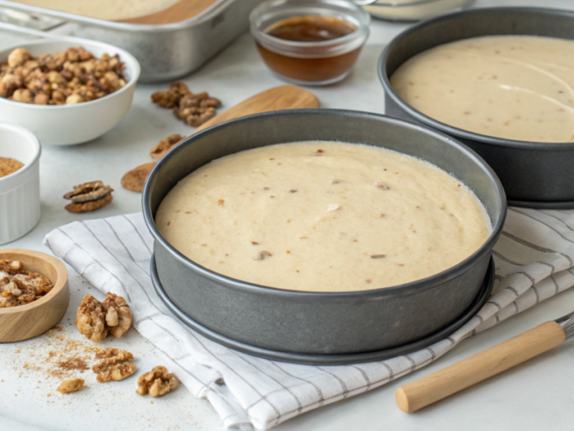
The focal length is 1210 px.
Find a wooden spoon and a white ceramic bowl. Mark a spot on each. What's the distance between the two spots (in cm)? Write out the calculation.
Wooden spoon: at (234, 112), depth ≈ 96.9 cm
White ceramic bowl: at (61, 115), depth ≈ 91.4 cm
Gap across the image ≈ 12.9 cm
Depth gap = 96.9 − 91.4 = 5.5 cm
Total distance = √(gap across the image² + depth gap²) = √(12.9² + 5.5²) = 14.0 cm
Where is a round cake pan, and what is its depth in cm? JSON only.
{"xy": [322, 308], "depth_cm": 71.0}
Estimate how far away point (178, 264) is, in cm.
73.9
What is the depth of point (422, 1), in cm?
110.7
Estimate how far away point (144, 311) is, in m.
0.778
